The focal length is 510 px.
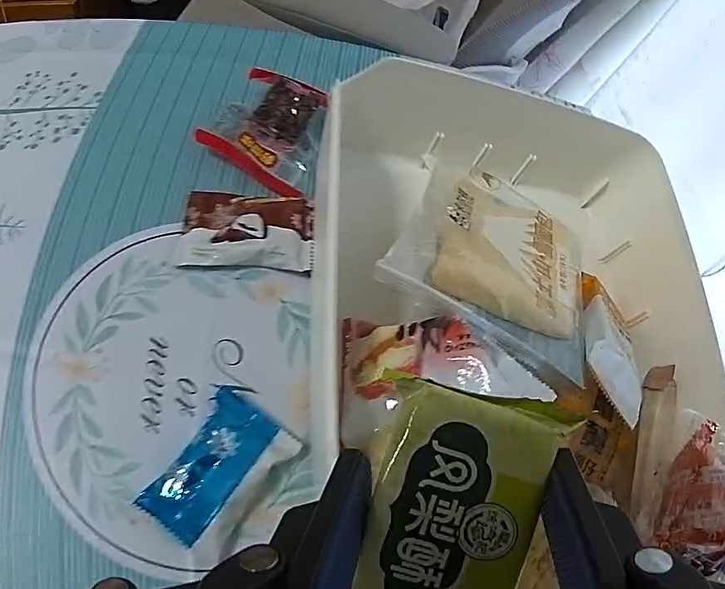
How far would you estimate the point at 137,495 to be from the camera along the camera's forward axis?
0.777 ft

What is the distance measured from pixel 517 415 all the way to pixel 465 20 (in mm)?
575

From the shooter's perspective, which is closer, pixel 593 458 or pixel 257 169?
pixel 593 458

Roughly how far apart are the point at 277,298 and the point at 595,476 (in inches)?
8.50

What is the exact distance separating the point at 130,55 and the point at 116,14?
3.661 feet

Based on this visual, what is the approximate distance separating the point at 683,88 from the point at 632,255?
173 millimetres

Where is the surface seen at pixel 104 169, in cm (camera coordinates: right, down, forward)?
(-17.9, -8.7, 31.1)

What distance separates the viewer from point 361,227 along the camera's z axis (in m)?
0.336

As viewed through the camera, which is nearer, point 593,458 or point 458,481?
point 458,481

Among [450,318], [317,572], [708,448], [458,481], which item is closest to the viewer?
[317,572]

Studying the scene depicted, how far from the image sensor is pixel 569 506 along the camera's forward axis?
3.53 inches

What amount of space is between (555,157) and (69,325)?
1.168 ft

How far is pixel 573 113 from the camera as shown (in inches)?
12.70

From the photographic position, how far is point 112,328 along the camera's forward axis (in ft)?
0.888

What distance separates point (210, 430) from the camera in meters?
0.245

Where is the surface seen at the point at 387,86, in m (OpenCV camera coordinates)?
(0.012, -0.133, 0.306)

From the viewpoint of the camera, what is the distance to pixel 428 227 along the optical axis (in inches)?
10.95

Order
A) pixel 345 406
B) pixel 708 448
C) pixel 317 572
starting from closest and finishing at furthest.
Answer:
1. pixel 317 572
2. pixel 708 448
3. pixel 345 406

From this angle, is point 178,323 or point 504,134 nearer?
point 178,323

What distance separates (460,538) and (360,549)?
0.023 m

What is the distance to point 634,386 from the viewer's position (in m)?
0.255

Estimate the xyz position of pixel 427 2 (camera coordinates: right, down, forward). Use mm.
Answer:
(62, -339, 518)

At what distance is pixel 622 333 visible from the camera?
30.6cm
